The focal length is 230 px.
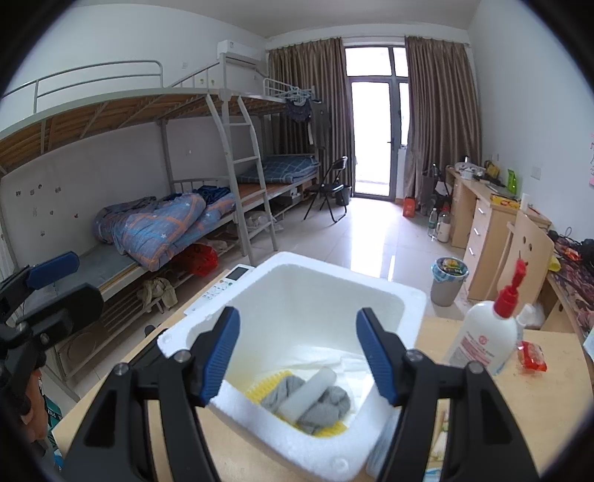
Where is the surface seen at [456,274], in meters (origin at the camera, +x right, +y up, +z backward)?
(1.013, -0.142, -1.196)

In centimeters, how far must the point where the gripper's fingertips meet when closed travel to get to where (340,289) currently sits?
10.2

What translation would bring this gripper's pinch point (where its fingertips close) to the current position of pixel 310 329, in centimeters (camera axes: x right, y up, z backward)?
(1.5, -5.9, -14.3)

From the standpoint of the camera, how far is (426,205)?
262.6 centimetres

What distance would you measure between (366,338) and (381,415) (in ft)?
0.169

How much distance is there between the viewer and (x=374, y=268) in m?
1.780

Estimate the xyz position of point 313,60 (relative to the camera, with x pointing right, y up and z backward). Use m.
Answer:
(0.247, 2.925, -2.528)

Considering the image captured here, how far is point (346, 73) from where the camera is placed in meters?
2.547

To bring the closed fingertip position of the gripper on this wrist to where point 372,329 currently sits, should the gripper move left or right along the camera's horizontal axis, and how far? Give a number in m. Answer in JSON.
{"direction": "right", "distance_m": 0.033}

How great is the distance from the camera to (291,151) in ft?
11.398

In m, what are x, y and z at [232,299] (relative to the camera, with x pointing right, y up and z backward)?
(-0.059, -0.042, -0.197)

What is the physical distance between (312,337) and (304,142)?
11.661 feet

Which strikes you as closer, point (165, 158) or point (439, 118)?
point (165, 158)

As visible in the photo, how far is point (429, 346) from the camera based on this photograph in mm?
294

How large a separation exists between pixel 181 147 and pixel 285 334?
8.566 ft

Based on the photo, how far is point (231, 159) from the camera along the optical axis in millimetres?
1465

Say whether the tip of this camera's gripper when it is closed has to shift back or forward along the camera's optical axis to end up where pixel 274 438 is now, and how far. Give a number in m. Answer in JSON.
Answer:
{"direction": "back", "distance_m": 0.041}

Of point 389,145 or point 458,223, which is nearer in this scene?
point 458,223

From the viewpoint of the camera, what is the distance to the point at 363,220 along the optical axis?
8.739ft

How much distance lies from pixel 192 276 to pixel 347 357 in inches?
69.88

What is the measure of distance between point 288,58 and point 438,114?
96.26 inches

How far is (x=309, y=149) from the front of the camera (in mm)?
3319

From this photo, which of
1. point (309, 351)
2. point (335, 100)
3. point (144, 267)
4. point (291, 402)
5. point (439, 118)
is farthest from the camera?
point (335, 100)

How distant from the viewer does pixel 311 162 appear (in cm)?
311.3

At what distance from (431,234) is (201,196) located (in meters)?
2.297

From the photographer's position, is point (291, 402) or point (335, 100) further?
point (335, 100)

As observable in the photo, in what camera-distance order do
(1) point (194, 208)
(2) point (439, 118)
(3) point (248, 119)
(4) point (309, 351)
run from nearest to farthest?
(4) point (309, 351) → (1) point (194, 208) → (3) point (248, 119) → (2) point (439, 118)
